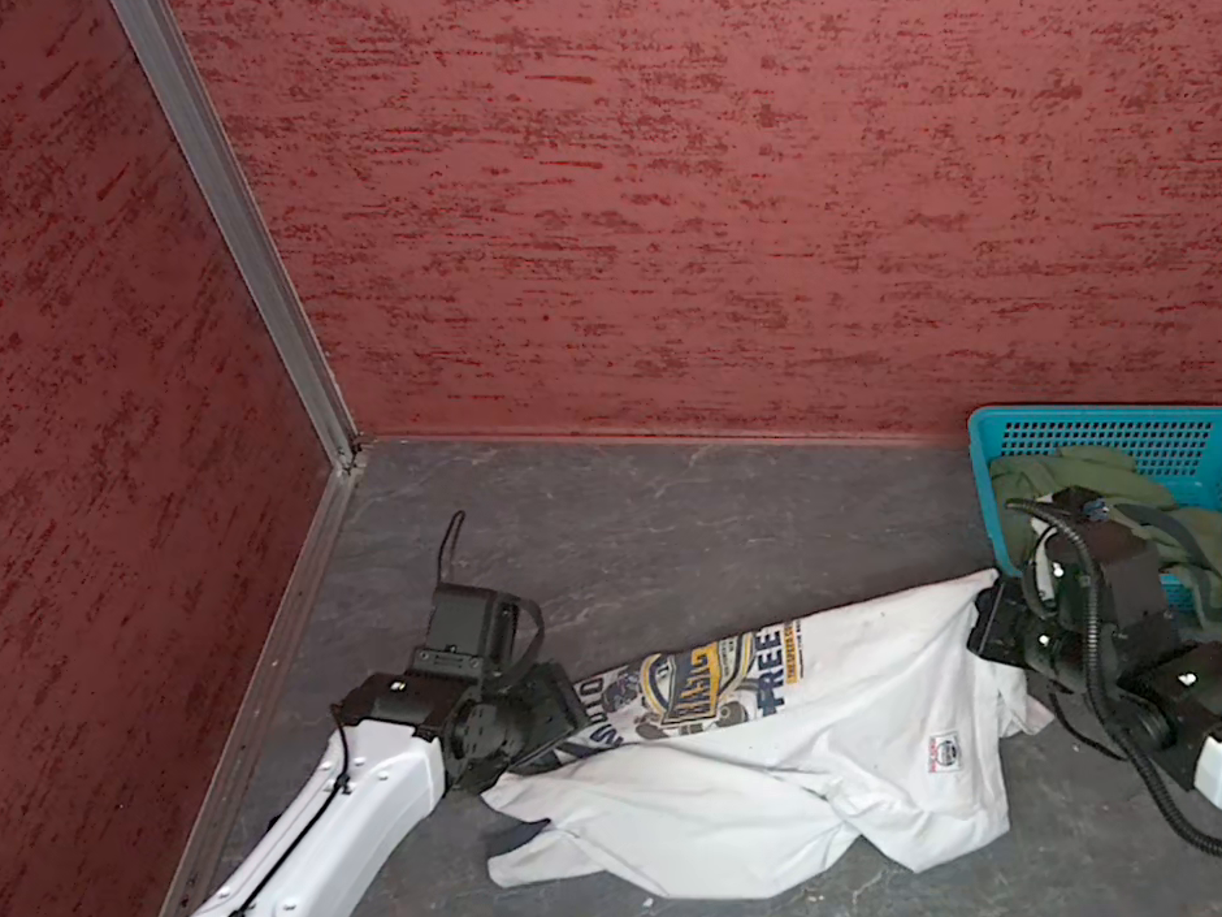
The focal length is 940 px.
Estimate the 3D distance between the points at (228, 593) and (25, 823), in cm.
32.9
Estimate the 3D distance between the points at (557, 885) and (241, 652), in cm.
46.7
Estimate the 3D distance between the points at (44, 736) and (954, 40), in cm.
97.8
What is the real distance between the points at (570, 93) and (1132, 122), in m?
0.554
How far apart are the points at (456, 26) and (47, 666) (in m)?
0.649
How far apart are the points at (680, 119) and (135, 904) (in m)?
0.900
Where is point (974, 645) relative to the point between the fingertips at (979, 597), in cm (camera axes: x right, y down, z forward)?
-2.8, 3.0, -10.0
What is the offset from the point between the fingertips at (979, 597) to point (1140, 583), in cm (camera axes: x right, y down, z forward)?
4.8, -2.5, -22.7
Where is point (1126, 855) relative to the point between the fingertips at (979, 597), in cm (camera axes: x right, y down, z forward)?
15.8, 25.1, 7.2
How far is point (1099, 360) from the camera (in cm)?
117.2
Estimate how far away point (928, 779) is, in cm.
84.3
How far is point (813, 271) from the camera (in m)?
1.060
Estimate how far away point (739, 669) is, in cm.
92.2
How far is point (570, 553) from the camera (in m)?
1.127
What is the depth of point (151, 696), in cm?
88.0
